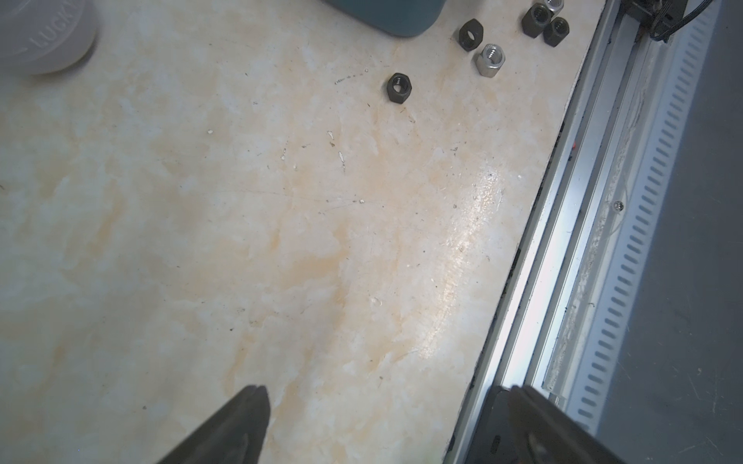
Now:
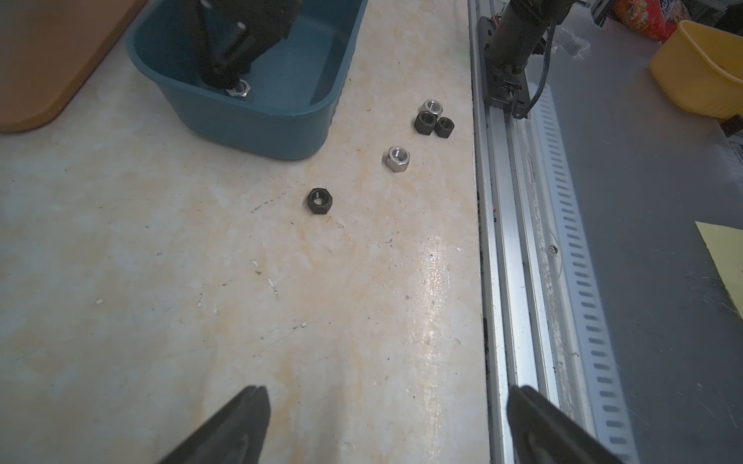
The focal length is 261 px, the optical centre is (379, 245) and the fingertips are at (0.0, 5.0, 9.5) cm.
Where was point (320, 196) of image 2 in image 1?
[401, 83]
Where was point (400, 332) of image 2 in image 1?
[440, 234]
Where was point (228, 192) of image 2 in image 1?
[317, 57]
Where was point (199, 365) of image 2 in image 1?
[279, 206]
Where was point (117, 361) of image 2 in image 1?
[222, 183]
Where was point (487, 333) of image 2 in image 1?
[516, 261]
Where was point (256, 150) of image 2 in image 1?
[357, 15]
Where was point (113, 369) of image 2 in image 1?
[220, 188]
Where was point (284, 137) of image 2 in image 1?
[393, 5]
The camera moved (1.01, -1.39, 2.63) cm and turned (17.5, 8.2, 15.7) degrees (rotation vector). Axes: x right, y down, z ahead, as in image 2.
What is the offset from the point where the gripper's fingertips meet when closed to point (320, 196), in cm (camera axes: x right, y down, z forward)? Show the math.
In image 1: (401, 83)
Lens distortion: small, but non-square pixels can throw off triangulation
Depth ≈ 24.5 cm
Right of the camera ≈ -5.6 cm
Down from the camera ≈ -4.3 cm
From the fingertips = (right, down, depth) - fingertips = (-5.6, -4.3, 24.5) - (0.0, 5.0, 9.5) = (-5.6, -9.3, 15.0) cm
If I closed now, would that point be between the fingertips? no
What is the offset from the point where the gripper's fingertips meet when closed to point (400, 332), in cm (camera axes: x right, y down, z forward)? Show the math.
In image 1: (440, 234)
Lens distortion: small, but non-square pixels can throw off triangulation
Depth ≈ 21.6 cm
Right of the camera ≈ 1.7 cm
Down from the camera ≈ 6.8 cm
From the fingertips = (right, down, depth) - fingertips = (1.7, 6.8, 21.6) - (0.0, 5.0, 9.5) = (1.7, 1.8, 12.1) cm
If I closed now, would that point be between the fingertips? no
